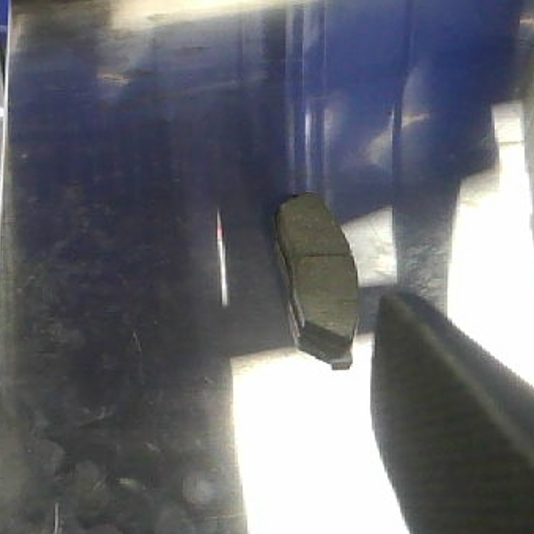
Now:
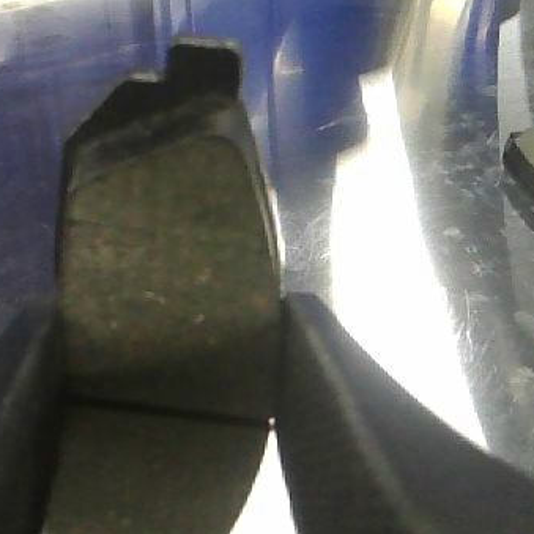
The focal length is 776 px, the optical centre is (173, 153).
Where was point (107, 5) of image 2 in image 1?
[242, 23]
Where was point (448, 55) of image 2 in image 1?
out of view
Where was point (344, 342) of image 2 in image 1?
on the gripper
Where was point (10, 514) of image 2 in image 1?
on the gripper
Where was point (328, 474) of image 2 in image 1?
on the gripper
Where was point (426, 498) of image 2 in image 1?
on the gripper
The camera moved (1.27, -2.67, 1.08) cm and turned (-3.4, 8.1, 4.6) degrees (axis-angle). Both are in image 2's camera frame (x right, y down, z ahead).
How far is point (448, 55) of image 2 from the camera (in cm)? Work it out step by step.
In image 1: out of view, so can't triangulate
Estimated depth ≈ 59.4 cm
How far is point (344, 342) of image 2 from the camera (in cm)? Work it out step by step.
In image 1: it moves with the camera, so can't triangulate
Estimated depth ≈ 9.9 cm
